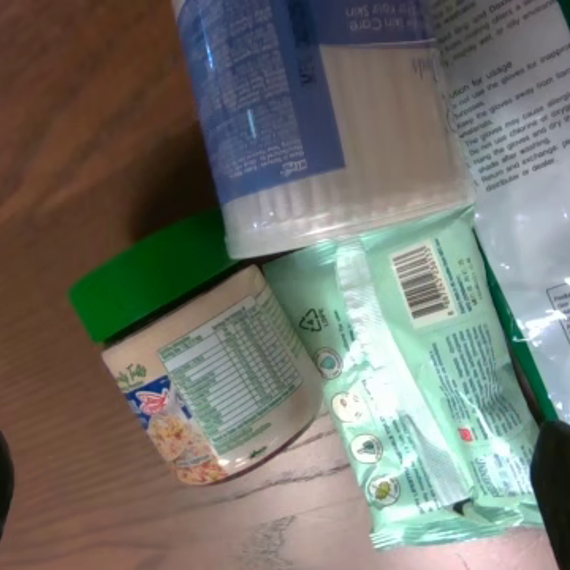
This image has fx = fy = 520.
The gripper's remaining advance to be level with the green-lidded jar is 6.8 cm.
Measured left/right from the fingertips, the green-lidded jar sits 1.8 cm to the left.
